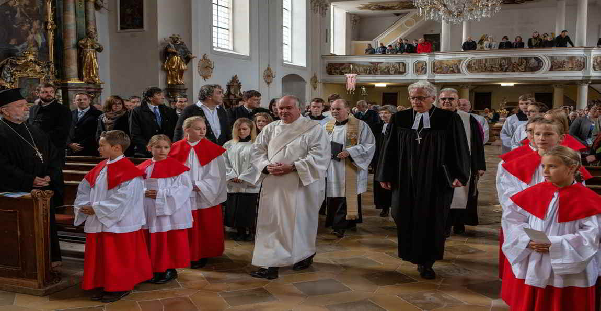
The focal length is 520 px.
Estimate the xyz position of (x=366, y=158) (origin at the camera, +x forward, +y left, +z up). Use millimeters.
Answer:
(6148, -774, -37)

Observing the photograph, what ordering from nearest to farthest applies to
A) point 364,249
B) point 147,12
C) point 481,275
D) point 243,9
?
point 481,275 < point 364,249 < point 147,12 < point 243,9

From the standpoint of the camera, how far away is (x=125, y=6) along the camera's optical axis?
13312 millimetres

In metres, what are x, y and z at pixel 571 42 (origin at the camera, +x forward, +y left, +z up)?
(20.17, -10.41, 4.34)

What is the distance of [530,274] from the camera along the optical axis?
9.96 feet

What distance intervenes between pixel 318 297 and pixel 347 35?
24.4 metres

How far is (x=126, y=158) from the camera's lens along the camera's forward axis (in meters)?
4.12

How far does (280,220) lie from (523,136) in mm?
3553

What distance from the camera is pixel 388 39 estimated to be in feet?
88.2

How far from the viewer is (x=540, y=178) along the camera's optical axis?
3443mm

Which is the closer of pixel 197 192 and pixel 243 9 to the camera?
pixel 197 192

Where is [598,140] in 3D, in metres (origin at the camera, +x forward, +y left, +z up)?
(6.53, -3.70, 0.18)

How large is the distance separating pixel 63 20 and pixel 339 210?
8246 millimetres

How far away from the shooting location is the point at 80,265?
5.00m

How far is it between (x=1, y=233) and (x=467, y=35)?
2124 cm

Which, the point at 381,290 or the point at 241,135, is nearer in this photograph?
the point at 381,290

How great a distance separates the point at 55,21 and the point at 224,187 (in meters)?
8.19

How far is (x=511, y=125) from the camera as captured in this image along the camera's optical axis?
7.35 meters

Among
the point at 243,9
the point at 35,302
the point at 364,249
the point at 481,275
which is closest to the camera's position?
the point at 35,302

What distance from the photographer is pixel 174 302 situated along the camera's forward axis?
403 cm

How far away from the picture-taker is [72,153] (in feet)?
25.0

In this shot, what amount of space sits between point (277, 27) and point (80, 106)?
12.2 metres

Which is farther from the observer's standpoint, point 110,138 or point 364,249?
point 364,249
